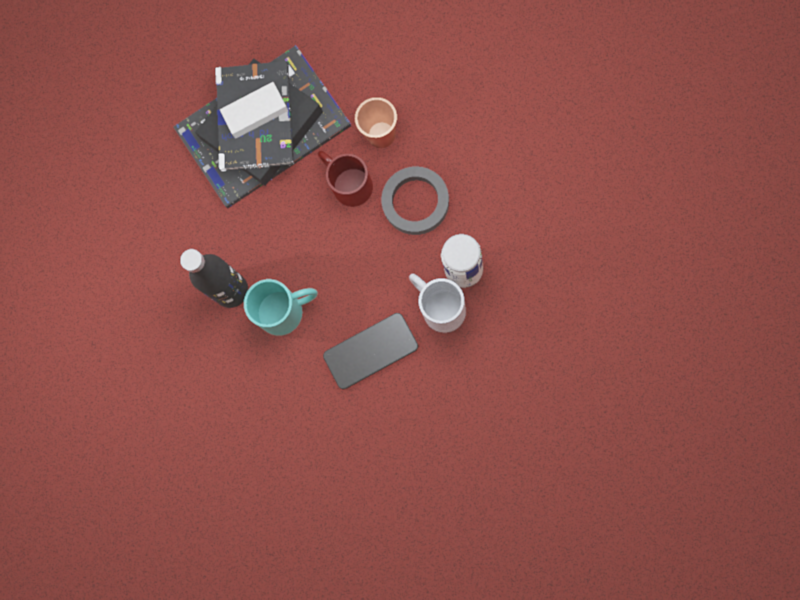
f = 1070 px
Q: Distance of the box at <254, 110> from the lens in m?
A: 1.72 metres
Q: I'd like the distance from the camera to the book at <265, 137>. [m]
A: 1.74 metres
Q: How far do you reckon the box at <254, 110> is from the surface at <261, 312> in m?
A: 0.33 metres
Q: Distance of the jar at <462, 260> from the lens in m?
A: 1.61 metres
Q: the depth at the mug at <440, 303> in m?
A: 1.72 metres
